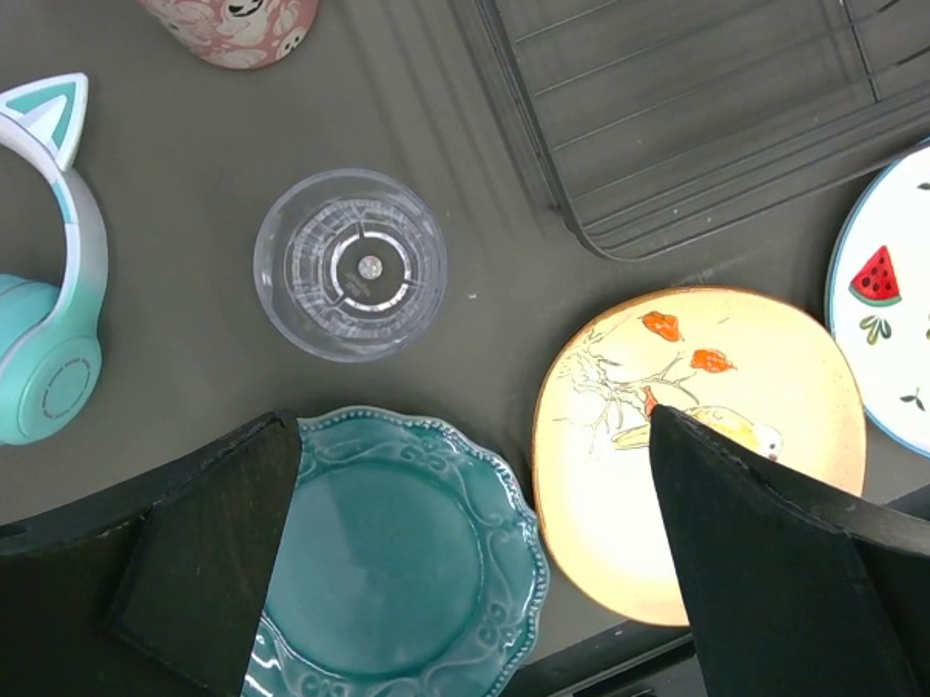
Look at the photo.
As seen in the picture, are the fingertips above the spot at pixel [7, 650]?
Yes.
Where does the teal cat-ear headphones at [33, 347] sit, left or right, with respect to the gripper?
Left.
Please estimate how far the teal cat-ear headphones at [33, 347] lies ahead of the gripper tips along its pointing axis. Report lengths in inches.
3.8 in.
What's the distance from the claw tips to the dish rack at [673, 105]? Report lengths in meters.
0.281 m.
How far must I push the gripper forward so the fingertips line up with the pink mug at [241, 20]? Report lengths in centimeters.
20.8 cm.
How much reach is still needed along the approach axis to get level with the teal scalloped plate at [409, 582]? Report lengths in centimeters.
4.1 cm.
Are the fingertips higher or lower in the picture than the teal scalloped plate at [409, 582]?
Higher.
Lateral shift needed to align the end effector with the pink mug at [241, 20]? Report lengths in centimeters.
Left 10.7 cm.
